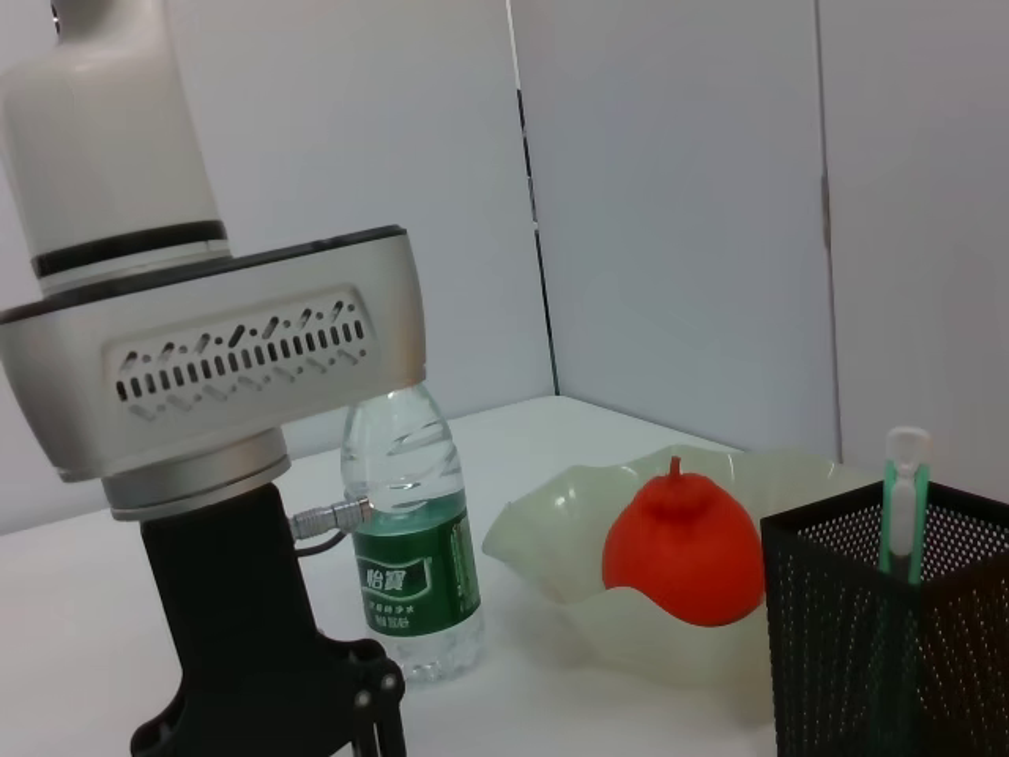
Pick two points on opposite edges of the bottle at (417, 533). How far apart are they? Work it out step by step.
Actual size ~ 5.7 cm
Opposite edges: (354, 543), (469, 526)
Size in the image = sqrt((469 - 354)**2 + (543 - 526)**2) = 116 px
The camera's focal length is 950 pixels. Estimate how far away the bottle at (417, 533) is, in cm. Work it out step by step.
Distance = focal length * actual size / size in the image = 950 * 5.7 / 116 = 46.7 cm
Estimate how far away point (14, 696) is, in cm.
52.3
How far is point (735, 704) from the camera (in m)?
0.429
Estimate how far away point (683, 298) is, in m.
0.788
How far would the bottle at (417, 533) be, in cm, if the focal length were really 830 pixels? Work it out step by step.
Distance = focal length * actual size / size in the image = 830 * 5.7 / 116 = 40.8 cm
